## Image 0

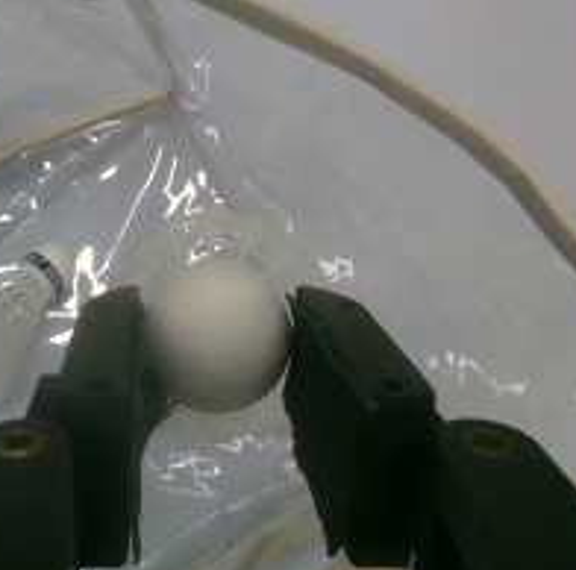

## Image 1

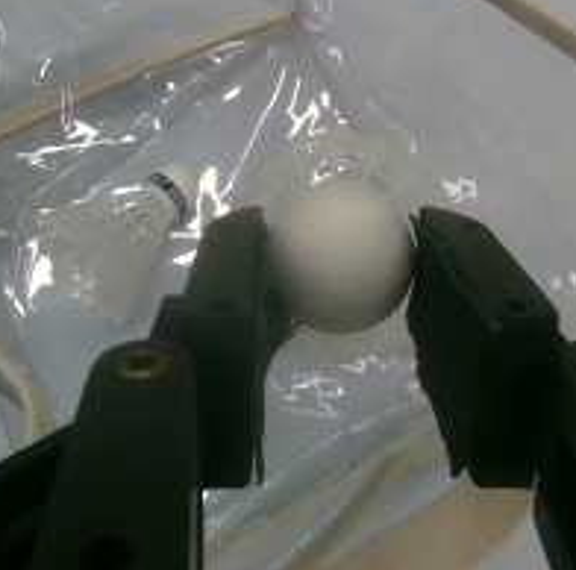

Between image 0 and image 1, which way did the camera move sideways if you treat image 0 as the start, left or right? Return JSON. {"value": "left"}
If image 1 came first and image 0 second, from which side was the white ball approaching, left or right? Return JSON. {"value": "right"}
